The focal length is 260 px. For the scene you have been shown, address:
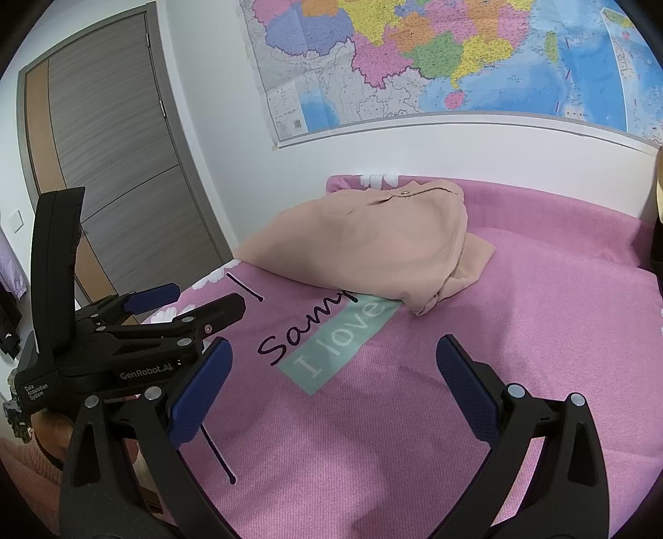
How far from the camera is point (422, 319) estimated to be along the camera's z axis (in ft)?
0.711

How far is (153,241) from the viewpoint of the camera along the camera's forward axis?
1.073 metres

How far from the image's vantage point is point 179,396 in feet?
0.220

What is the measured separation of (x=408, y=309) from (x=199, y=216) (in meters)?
1.343

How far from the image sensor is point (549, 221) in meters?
0.227

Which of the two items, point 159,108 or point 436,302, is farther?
point 159,108

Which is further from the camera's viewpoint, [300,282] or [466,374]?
[300,282]

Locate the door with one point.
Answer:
(120, 166)

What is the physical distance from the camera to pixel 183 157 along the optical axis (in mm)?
1069

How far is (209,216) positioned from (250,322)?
1257 millimetres

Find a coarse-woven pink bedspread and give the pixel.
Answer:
(539, 332)

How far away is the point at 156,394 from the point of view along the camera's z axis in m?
0.065

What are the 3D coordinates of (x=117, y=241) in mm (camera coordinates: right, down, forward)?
(-1068, -157, 921)

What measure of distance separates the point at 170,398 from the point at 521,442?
0.109m

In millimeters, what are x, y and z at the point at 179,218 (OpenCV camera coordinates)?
(-819, -290, 1161)

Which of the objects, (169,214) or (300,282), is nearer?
(300,282)

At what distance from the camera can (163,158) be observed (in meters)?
0.994

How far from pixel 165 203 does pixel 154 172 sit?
0.181 m

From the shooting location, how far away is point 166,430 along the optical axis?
0.180ft
